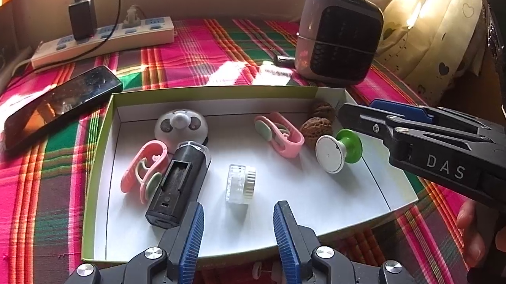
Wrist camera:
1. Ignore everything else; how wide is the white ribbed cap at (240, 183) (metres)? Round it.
Somewhere near 0.02m.
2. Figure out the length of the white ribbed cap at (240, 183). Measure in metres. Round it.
around 0.03m
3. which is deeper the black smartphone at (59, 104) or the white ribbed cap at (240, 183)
The black smartphone, it's more distant.
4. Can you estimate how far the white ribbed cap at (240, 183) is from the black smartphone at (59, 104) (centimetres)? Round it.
It comes to 22cm.
